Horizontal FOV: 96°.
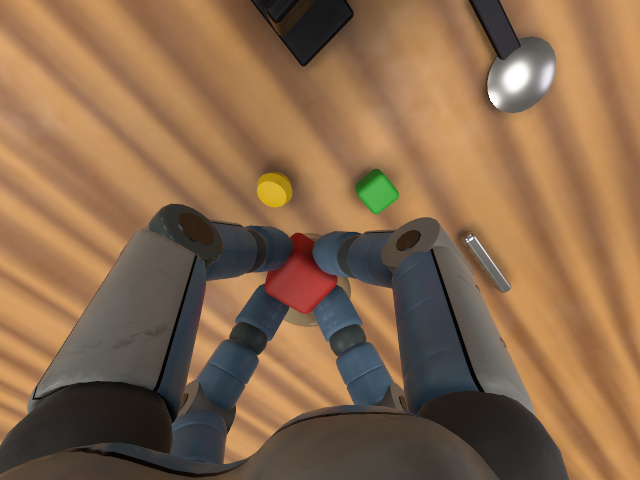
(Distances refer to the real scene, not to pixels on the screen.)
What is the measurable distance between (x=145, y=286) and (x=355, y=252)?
0.071 meters

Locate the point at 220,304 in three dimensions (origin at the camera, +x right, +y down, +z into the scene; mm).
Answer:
(-109, 71, 316)

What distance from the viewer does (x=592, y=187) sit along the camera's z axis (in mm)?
271

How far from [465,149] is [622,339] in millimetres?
341

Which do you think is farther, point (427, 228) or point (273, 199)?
point (273, 199)

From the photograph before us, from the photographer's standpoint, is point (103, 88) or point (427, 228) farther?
point (103, 88)

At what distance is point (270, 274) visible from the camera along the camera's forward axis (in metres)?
0.148

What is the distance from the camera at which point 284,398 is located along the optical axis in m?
0.388

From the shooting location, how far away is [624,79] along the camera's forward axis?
232 mm

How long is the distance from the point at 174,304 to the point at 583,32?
325 millimetres

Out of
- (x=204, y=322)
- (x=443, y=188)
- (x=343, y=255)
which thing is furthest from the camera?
(x=204, y=322)

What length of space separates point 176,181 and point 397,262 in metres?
0.234

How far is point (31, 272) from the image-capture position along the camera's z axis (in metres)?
0.291

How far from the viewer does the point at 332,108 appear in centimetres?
23.4

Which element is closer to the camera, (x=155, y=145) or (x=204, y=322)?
(x=155, y=145)

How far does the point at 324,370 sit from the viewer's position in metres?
0.367

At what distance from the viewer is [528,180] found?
0.266 meters

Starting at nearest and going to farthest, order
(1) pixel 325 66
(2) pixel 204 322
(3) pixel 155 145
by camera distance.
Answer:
(1) pixel 325 66 < (3) pixel 155 145 < (2) pixel 204 322

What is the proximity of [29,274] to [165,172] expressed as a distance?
0.620ft

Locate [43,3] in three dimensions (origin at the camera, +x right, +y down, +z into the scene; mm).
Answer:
(-191, -163, 199)

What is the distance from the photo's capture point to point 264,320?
14.2 centimetres

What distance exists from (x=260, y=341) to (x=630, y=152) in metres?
0.353

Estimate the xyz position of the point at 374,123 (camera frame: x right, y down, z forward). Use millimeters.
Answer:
(45, -97, 240)
